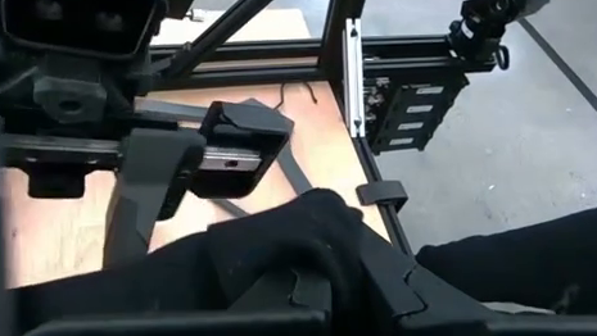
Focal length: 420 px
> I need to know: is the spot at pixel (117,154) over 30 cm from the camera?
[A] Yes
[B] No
B
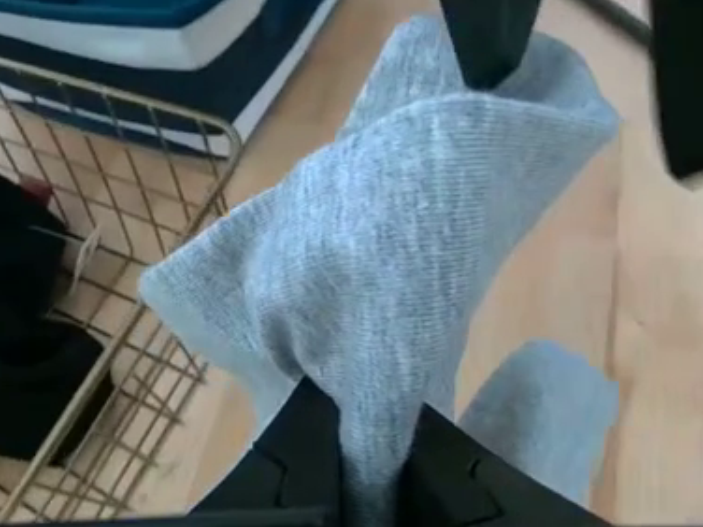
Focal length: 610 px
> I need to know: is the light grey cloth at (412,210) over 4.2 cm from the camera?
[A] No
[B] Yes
B
